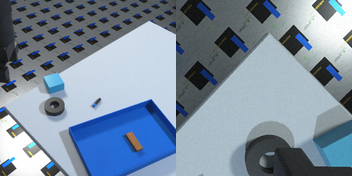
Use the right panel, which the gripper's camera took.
Need to know the nearer one: the box located at (x=348, y=147) or the surface at (x=282, y=28).
A: the surface at (x=282, y=28) B: the box located at (x=348, y=147)
B
whether the surface at (x=249, y=135) is farther from the viewer than the surface at (x=222, y=36)
A: Yes B: No
B
Could you check if the surface at (x=347, y=31) is closer to the camera than 50 cm?
A: Yes B: No
B
